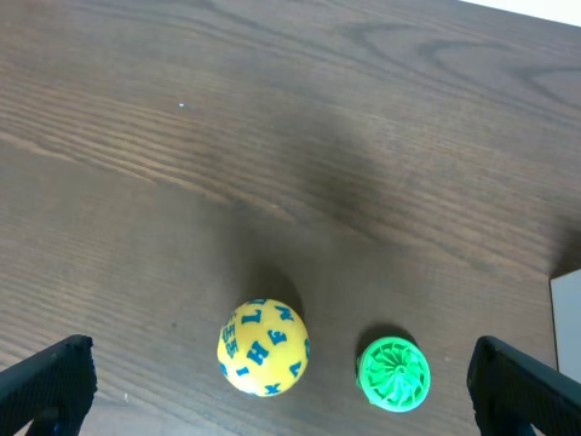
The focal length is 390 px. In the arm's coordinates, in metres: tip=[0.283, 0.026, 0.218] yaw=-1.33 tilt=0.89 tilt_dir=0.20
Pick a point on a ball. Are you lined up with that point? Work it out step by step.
Ball: pixel (264, 346)
Spot straight below the gripper: (259, 383)
Offset right in the picture ≈ 0.002 m
Offset up in the picture ≈ 0.021 m
Picture right, in the arm's axes = (cos(yaw), sin(yaw)) = (cos(-1.33), sin(-1.33)) = (0.238, -0.971)
Picture up, in the arm's axes = (-sin(yaw), cos(yaw)) = (0.971, 0.238)
Move = offset right · picture right + offset up · picture up = 0.002 · (0.238, -0.971) + 0.021 · (0.971, 0.238) = (0.021, 0.003) m
Target = tip + move = (0.283, 0.026) + (0.021, 0.003) = (0.304, 0.029) m
Distance to move = √(0.021² + 0.003²) = 0.021 m
Lined up (within 0.02 m)? 0.021 ≥ 0.02, so no
